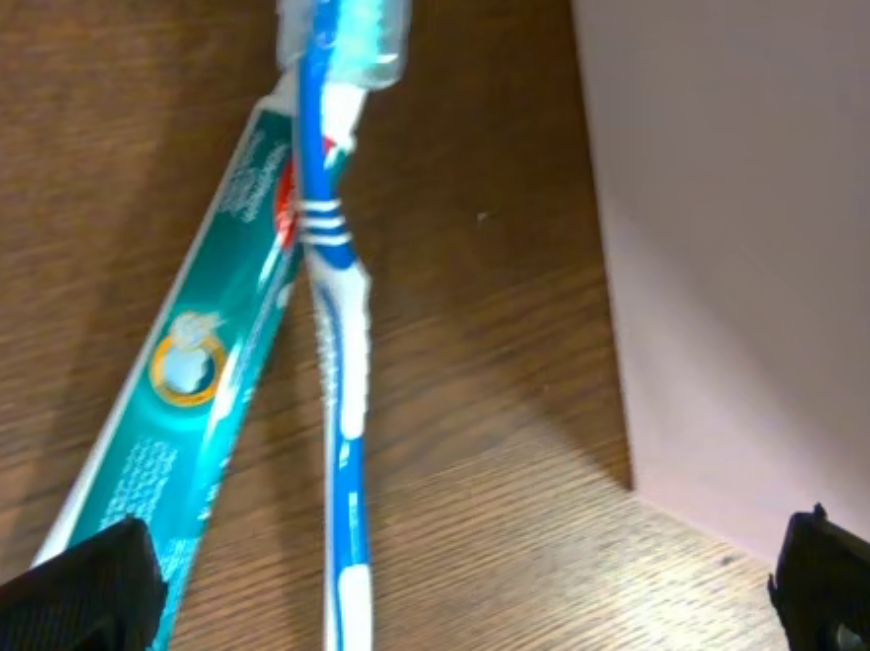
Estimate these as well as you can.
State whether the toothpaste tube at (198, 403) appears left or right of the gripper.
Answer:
left
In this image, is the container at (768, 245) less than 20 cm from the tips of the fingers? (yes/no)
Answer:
Yes.
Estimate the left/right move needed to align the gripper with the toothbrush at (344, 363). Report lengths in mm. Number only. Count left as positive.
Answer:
+26
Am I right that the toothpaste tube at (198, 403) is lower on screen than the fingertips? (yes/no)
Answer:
No.
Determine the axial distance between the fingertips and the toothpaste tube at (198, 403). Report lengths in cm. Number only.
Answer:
3.8
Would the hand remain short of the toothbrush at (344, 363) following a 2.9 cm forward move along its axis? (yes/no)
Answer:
Yes.
